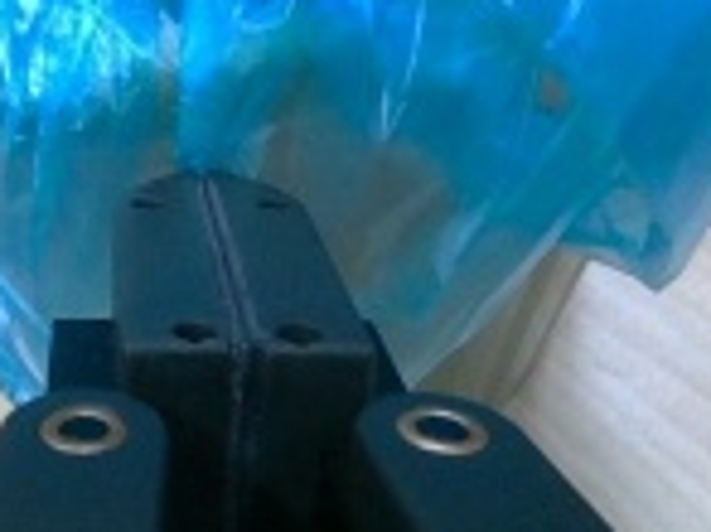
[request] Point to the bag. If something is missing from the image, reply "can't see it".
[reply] x=210, y=152
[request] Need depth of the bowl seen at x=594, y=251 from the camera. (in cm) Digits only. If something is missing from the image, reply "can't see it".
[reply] can't see it
